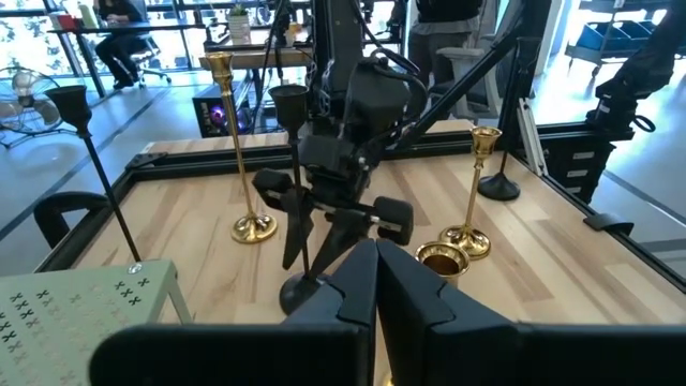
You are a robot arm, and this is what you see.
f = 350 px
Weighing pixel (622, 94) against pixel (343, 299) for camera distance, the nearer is pixel (343, 299).
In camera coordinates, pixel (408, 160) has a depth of 71.6 cm.
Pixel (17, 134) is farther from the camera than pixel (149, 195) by 250.1 cm.
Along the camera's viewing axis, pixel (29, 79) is 302.0 cm out.
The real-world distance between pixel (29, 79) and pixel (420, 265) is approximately 418.2 cm.
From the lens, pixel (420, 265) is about 8.4 cm away.
